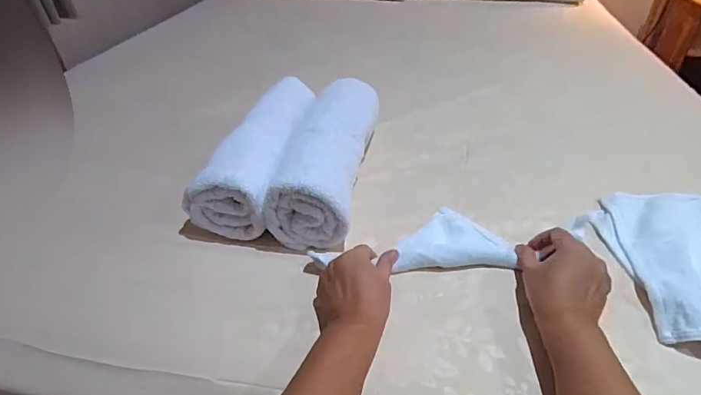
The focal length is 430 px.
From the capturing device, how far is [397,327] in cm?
45.5

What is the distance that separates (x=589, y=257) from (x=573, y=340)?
9.2cm

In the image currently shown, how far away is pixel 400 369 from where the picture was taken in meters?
0.423

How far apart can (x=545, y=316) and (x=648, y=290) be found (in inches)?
4.98

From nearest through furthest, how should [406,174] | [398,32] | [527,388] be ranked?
[527,388] → [406,174] → [398,32]

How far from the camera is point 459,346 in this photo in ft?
1.443

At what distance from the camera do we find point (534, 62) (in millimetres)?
1142

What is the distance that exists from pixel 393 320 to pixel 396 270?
0.067 m

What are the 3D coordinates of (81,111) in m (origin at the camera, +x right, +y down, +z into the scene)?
(-0.772, -0.249, 1.213)

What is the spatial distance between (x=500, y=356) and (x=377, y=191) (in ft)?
0.915

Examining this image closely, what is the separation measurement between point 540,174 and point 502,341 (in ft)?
1.064

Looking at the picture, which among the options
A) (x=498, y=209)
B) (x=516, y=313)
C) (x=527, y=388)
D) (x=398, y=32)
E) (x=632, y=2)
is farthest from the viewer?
(x=632, y=2)

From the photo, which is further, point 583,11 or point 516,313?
point 583,11

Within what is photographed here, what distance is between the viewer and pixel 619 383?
35.9 cm

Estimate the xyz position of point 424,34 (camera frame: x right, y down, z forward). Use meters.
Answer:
(0.226, -0.496, 1.323)

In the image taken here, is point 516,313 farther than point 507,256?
No

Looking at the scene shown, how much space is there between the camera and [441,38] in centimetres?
129.7

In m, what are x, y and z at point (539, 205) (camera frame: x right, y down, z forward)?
(0.263, 0.011, 0.606)

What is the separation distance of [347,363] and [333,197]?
0.632ft

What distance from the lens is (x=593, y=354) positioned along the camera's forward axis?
14.93 inches

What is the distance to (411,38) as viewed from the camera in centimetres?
130.0

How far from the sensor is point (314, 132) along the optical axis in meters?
0.604

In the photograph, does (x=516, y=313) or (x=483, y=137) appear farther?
(x=483, y=137)
